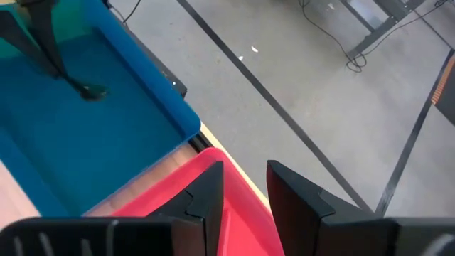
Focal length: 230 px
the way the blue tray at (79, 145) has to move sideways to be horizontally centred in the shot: right.
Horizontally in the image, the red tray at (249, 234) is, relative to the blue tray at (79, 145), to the right.
